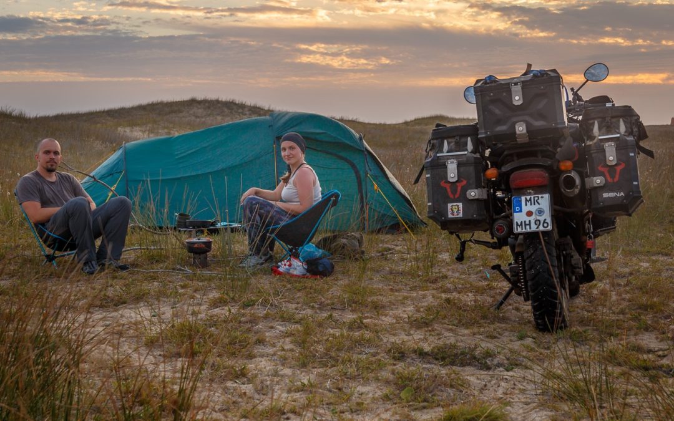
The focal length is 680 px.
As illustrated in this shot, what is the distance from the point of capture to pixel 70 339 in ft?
9.23

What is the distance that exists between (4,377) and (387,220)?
6.01 m

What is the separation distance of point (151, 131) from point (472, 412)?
83.1ft

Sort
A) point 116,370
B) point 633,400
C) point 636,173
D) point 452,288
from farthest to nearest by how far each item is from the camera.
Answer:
point 452,288 → point 636,173 → point 633,400 → point 116,370

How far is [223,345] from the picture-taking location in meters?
3.98

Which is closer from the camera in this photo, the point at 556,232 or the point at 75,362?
the point at 75,362

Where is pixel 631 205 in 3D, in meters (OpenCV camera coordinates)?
(1.75, -0.03, 4.05)

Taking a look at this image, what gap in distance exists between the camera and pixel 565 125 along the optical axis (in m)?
4.08

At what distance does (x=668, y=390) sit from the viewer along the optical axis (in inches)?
125

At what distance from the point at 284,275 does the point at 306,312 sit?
112 centimetres

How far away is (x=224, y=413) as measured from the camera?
3062 mm

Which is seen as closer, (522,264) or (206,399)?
(206,399)

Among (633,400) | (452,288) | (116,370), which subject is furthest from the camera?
(452,288)

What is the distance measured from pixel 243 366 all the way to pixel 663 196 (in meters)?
8.04

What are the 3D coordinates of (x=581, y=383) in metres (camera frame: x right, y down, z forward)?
(1.13, 0.80, 3.17)

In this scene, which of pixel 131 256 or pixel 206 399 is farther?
pixel 131 256

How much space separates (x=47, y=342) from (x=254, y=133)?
562cm

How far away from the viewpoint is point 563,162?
4.13 meters

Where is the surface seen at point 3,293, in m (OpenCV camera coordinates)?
(-2.51, 0.63, 5.14)

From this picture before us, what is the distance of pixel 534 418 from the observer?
2.99 metres

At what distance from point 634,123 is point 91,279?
415 cm

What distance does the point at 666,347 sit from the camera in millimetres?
4055

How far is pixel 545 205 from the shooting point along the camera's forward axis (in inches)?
157
